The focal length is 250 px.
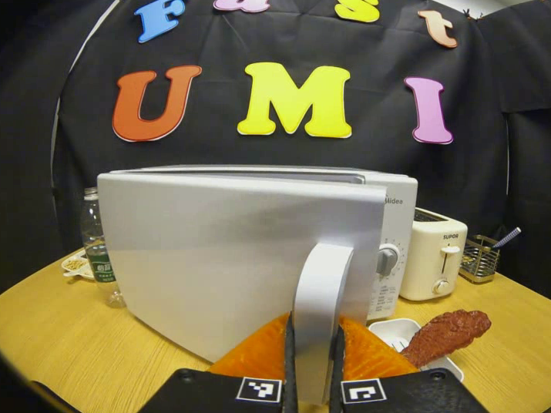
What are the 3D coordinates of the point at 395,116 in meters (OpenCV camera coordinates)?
(0.363, -0.325, 0.657)

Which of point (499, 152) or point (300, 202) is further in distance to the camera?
point (499, 152)

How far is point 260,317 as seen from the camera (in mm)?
138

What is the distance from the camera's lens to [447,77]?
62.8 centimetres

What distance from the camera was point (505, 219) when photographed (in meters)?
0.66

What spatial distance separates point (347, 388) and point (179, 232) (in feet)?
0.47

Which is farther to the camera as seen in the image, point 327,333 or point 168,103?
point 168,103

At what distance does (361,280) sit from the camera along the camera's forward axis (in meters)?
0.12

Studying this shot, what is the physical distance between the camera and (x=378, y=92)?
2.183ft

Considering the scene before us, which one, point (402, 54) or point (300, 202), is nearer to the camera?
point (300, 202)

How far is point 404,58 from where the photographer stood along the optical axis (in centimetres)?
64.6

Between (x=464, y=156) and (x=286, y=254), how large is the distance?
86.3 cm

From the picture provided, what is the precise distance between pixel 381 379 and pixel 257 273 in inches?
3.60

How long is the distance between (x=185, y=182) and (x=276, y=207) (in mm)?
68

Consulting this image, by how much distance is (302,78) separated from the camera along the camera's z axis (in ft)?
2.21

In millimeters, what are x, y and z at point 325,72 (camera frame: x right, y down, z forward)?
(140, -487, 670)

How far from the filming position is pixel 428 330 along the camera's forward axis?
0.672ft

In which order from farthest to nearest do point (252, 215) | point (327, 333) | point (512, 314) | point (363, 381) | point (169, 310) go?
point (512, 314) → point (169, 310) → point (252, 215) → point (327, 333) → point (363, 381)

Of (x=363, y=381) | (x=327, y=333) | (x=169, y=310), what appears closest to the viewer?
(x=363, y=381)

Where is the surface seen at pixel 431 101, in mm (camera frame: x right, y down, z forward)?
(508, -415, 637)

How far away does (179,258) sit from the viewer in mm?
165

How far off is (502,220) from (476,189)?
0.774 feet

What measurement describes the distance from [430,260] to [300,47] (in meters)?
0.80
